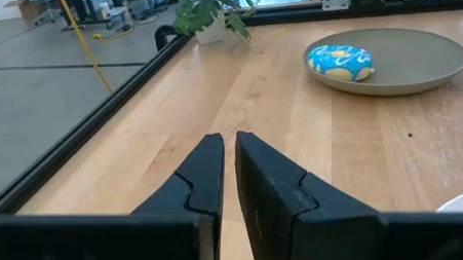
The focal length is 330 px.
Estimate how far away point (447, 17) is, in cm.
57.5
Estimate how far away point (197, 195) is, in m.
0.06
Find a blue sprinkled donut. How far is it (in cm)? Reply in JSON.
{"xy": [339, 62], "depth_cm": 42.7}
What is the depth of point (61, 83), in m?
2.91
